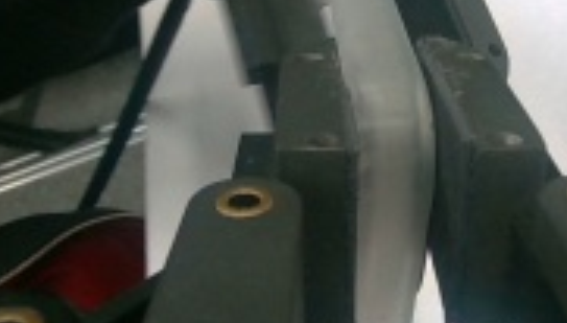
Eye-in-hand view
- What is the distance between the camera and the spot at pixel (x=364, y=58)? Give it in inches. Answer in JSON.
- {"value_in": 3.9}
- I need to know if the spot at pixel (x=223, y=86) is closer than 7 inches to the camera. Answer in JSON.
- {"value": false}
- What is the distance between the camera and the spot at pixel (x=211, y=145)? Give it in inches. Answer in JSON.
- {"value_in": 14.2}
- Is the distance from the camera to the spot at pixel (x=67, y=1) smaller than the distance from the camera to the spot at pixel (x=468, y=167)? Answer in JSON.
- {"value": false}
- If you stretched a string from the spot at pixel (x=211, y=145) straight to the spot at pixel (x=176, y=92), how long would it be? Give it in inches. Answer in JSON.
- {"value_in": 2.2}
- Can you estimate how far the spot at pixel (x=436, y=89) is from the spot at pixel (x=364, y=58)? Give it in inches. Answer in JSON.
- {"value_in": 0.5}
- distance camera the spot at pixel (x=436, y=89)
Give it in inches. Answer in JSON.
- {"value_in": 3.6}
